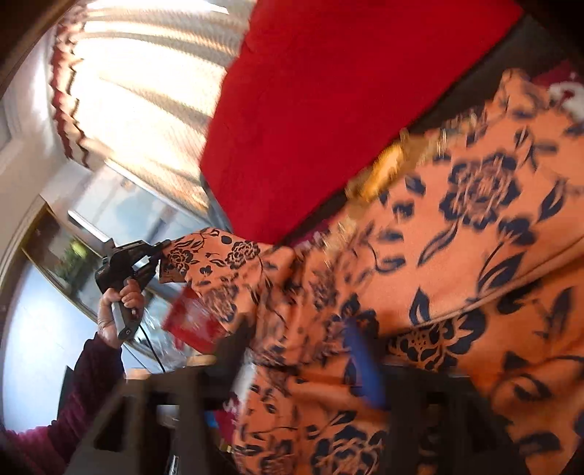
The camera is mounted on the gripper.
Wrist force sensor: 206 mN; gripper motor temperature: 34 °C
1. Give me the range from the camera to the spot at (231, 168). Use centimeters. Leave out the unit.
66.0
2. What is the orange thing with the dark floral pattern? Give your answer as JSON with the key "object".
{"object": "a piece of fabric"}
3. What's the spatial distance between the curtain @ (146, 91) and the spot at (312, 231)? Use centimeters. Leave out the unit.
110.2
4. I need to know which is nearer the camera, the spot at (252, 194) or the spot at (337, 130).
spot at (337, 130)
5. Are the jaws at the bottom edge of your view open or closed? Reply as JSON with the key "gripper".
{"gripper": "open"}
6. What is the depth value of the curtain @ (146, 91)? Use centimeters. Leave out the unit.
68.6
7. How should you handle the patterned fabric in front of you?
Grip it by an edge and move it slowly, keeping it from snagging or pulling too tight.
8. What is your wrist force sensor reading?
My wrist force sensor reads 206 mN.
